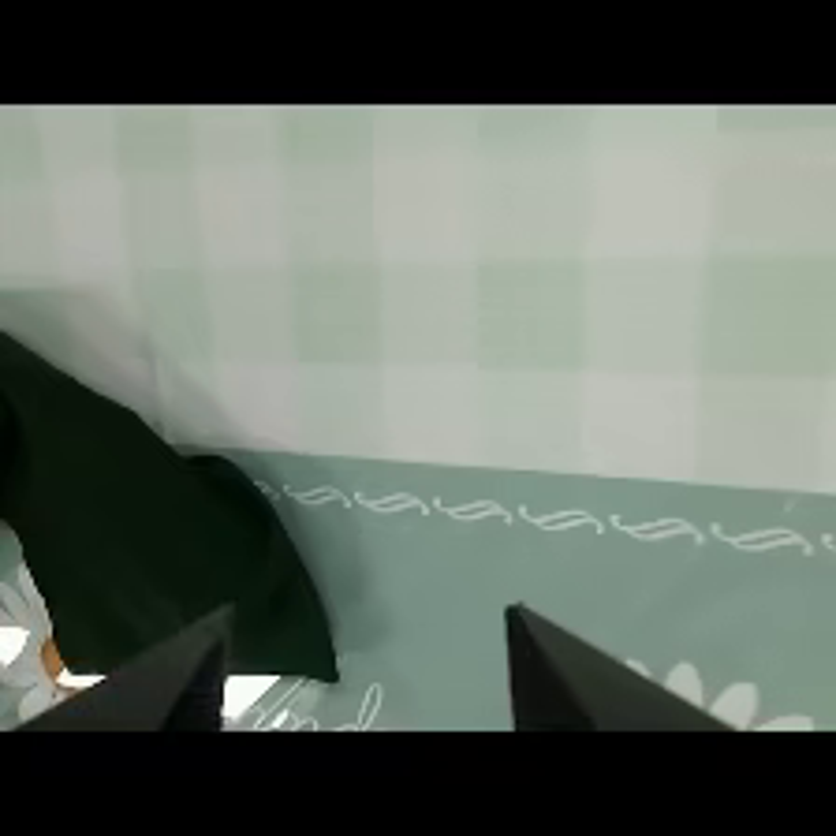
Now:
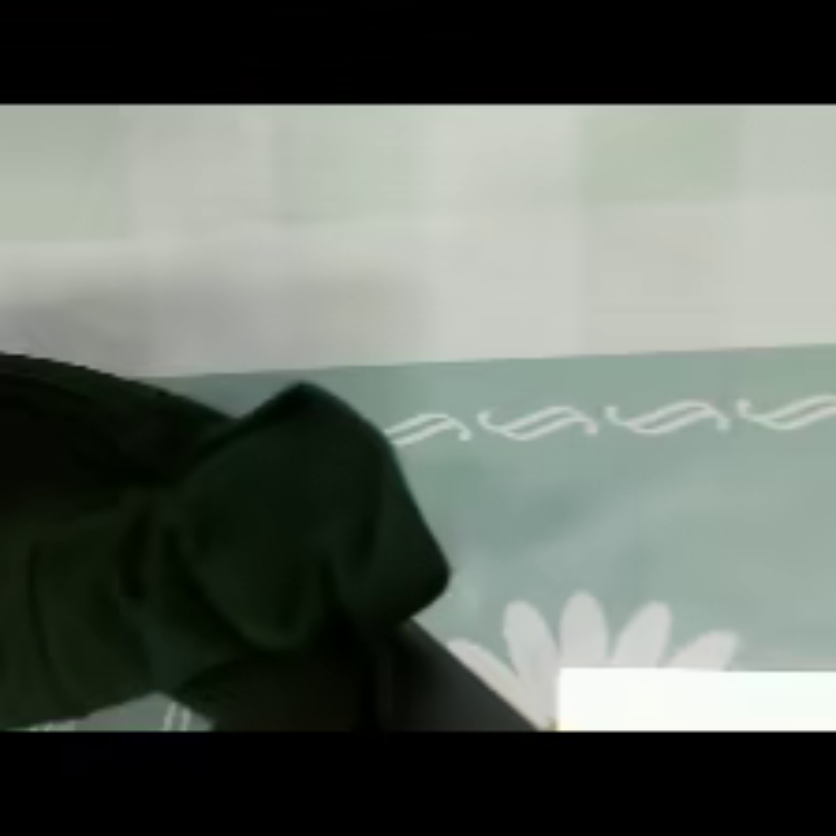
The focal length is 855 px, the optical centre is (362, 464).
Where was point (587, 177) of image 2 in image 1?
[703, 336]
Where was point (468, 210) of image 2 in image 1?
[607, 351]
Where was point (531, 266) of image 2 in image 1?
[653, 397]
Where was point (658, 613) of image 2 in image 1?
[740, 686]
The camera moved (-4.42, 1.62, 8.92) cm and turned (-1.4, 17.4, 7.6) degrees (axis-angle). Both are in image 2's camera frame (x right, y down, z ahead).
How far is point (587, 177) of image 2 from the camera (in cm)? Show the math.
In image 1: (703, 336)
Lens distortion: small
With the camera's turn undone = (703, 336) rotated by (1.4, -17.4, -7.6) degrees = (409, 299)
Disparity in x = 409 - 587 = -178 px
Pixels from centre = 409 - 362 = 47 px
Depth = (focal length * move right - pixels from centre * move ahead) / disparity = (855 * (-4.42) - 47 * 8.92) / (-178) = (-3779.1 - 419.24) / (-178) = -4198.34 / (-178) = 23.6 cm
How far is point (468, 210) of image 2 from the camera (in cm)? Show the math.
In image 1: (607, 351)
Lens distortion: small
With the camera's turn undone = (607, 351) rotated by (1.4, -17.4, -7.6) degrees = (324, 321)
Disparity in x = 324 - 468 = -144 px
Pixels from centre = 324 - 362 = -38 px
Depth = (focal length * move right - pixels from centre * move ahead) / disparity = (855 * (-4.42) - (-38) * 8.92) / (-144) = (-3779.1 - (-338.96)) / (-144) = -3440.14 / (-144) = 23.9 cm
